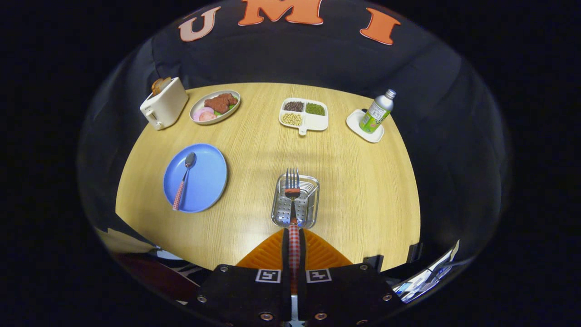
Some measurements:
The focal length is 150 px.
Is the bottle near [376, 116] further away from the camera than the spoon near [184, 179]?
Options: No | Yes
Yes
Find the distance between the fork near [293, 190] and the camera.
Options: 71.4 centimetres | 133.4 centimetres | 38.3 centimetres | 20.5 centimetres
20.5 centimetres
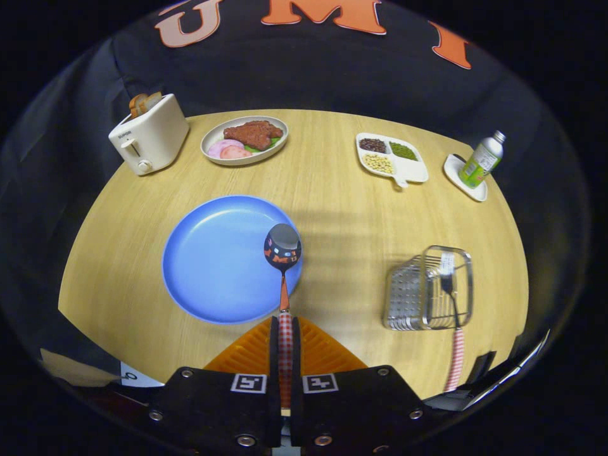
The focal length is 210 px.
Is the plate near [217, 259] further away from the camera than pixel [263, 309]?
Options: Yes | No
Yes
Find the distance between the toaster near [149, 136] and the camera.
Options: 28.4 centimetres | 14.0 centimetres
28.4 centimetres
